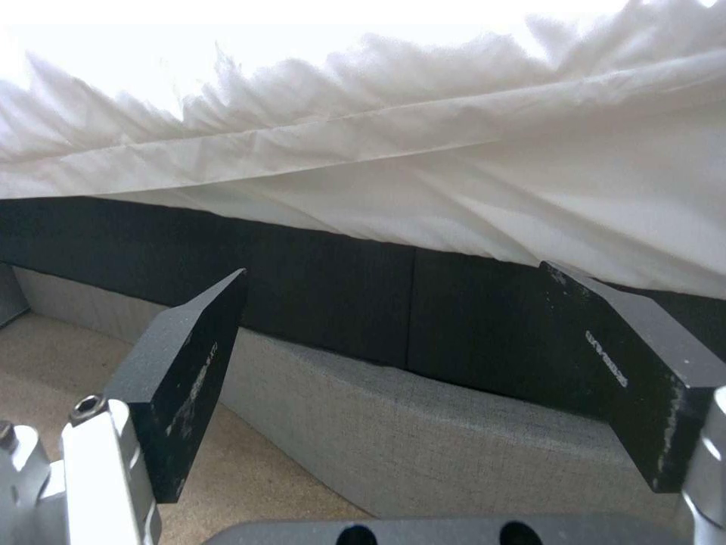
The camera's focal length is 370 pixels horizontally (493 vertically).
Question: Out of the spot at pixel (34, 315) and the spot at pixel (424, 221), which one is the farther away?
(1) the spot at pixel (424, 221)
(2) the spot at pixel (34, 315)
Answer: 2

Question: Depth of the spot at pixel (388, 256) from the viewer?
(1) 39 centimeters
(2) 76 centimeters
Answer: 1

Question: Which one is more in the foreground, the spot at pixel (123, 165) or the spot at pixel (246, 149)?
(1) the spot at pixel (246, 149)
(2) the spot at pixel (123, 165)
Answer: 1

Question: Give the depth of the spot at pixel (436, 257) relative to the camera.
(1) 18 centimeters
(2) 78 centimeters
(3) 38 centimeters
(4) 9 centimeters
Answer: 3

Question: Depth reading at the spot at pixel (296, 195)?
(1) 37 centimeters
(2) 22 centimeters
Answer: 1

